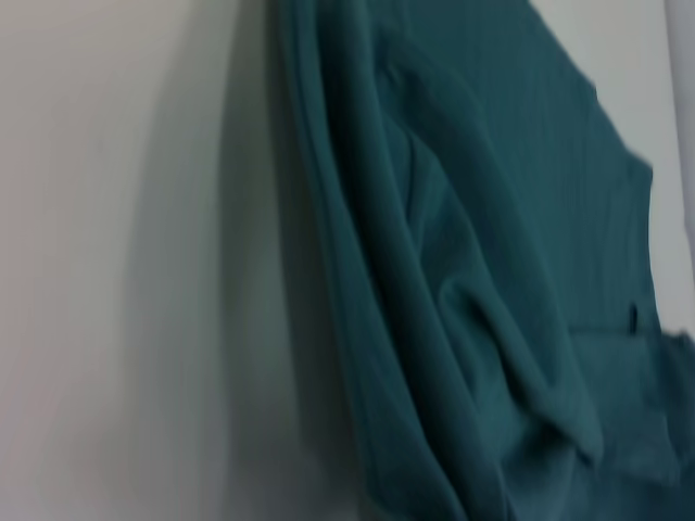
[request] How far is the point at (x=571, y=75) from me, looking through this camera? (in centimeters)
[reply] 53.4
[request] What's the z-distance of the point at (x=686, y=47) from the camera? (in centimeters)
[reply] 91.4
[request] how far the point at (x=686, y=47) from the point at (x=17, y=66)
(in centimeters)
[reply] 96.5
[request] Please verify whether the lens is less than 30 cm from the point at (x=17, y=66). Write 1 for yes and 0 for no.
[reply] 1
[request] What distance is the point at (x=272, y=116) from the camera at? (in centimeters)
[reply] 23.8
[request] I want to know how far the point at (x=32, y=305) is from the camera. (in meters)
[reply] 0.160
